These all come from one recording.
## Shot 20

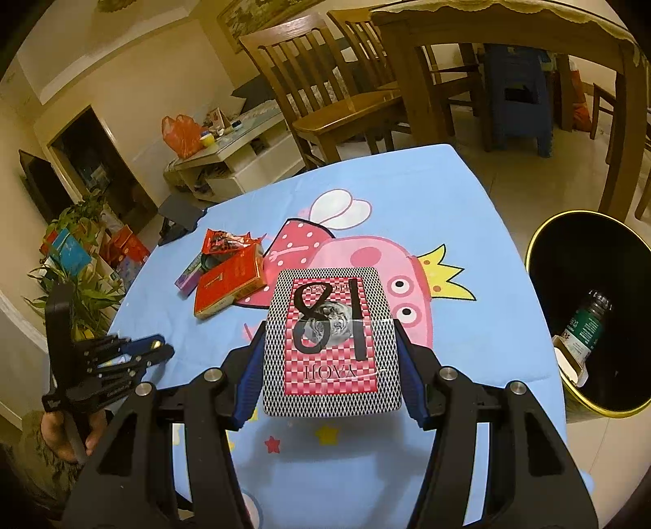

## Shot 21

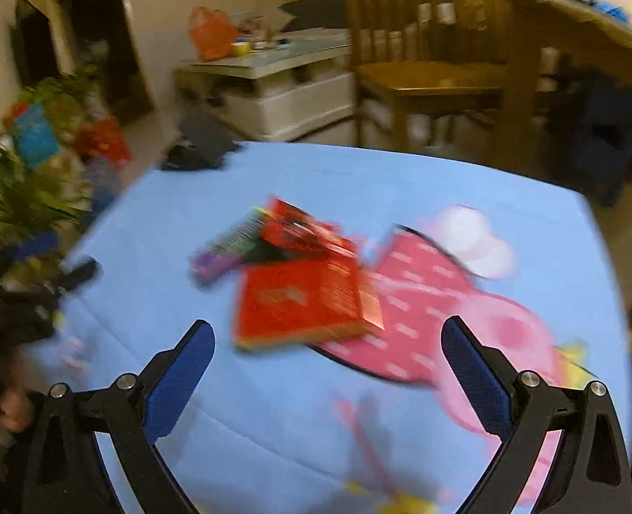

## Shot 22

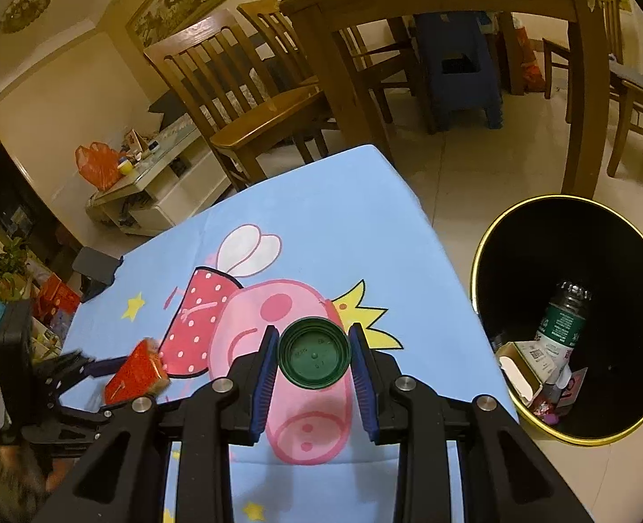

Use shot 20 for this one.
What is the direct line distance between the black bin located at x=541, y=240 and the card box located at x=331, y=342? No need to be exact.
About 25 cm.
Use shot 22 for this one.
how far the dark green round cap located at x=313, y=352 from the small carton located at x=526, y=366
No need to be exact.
About 17 cm.
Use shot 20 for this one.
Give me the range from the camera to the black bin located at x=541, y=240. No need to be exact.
About 20 cm.
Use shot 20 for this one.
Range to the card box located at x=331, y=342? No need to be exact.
About 10 cm.
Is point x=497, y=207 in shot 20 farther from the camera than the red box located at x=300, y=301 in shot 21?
Yes.
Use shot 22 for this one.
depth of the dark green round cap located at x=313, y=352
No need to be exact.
About 11 cm.
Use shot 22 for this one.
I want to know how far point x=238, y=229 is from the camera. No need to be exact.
About 30 cm.
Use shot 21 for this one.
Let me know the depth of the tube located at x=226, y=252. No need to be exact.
About 22 cm.
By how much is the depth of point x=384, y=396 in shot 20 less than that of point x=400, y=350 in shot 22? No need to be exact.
7 cm.
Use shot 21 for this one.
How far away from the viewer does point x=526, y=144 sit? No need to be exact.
About 55 cm.
